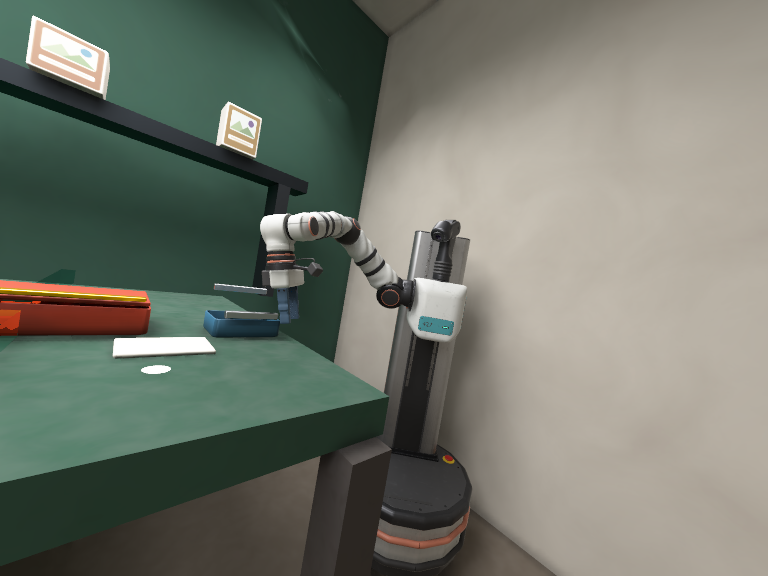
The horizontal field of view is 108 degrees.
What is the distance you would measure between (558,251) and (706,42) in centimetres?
72.4

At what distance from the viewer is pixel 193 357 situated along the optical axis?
17.95 inches

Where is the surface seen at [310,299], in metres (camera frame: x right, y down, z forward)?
(-0.491, 0.077, 1.882)

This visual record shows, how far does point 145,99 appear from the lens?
3.995 ft

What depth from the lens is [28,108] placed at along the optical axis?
1016mm

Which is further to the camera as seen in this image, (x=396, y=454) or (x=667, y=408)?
(x=396, y=454)

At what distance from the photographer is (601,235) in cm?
100.1

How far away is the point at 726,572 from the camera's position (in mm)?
733

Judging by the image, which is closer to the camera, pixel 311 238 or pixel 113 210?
pixel 311 238

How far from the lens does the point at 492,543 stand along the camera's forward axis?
1074 mm

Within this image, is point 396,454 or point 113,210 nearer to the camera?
point 396,454

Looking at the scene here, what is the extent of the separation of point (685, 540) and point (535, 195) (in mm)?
1180

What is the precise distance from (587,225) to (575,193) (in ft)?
0.451

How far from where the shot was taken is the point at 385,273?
0.932m

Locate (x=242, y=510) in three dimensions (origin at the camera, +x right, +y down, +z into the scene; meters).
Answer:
(-0.518, 0.814, 1.031)

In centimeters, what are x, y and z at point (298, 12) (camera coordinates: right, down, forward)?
(-48.3, -155.6, 159.1)

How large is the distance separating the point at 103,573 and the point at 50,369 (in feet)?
2.884

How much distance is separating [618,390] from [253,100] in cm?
206.0

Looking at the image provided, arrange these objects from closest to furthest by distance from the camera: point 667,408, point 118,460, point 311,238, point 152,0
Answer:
point 118,460 < point 311,238 < point 667,408 < point 152,0

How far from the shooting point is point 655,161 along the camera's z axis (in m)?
0.919

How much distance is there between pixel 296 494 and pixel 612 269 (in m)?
1.466

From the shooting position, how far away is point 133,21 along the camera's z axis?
1163 millimetres

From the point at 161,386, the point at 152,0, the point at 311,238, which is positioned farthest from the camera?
the point at 152,0
